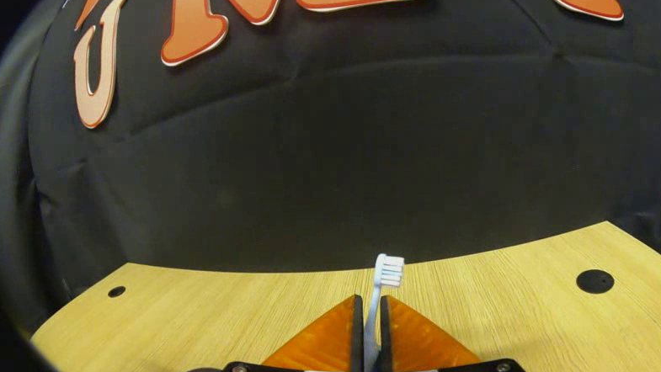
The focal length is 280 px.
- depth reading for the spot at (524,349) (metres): 0.144
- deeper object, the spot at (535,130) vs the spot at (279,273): spot at (279,273)
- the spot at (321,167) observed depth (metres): 0.304
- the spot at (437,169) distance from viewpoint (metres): 0.279
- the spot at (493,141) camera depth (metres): 0.252
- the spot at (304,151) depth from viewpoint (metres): 0.299
